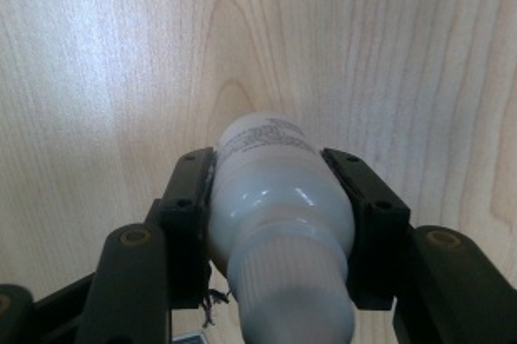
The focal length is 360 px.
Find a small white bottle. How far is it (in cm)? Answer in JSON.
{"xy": [282, 221], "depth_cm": 6.9}
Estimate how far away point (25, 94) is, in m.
0.136
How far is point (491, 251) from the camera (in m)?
0.176
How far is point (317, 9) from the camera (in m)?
0.129
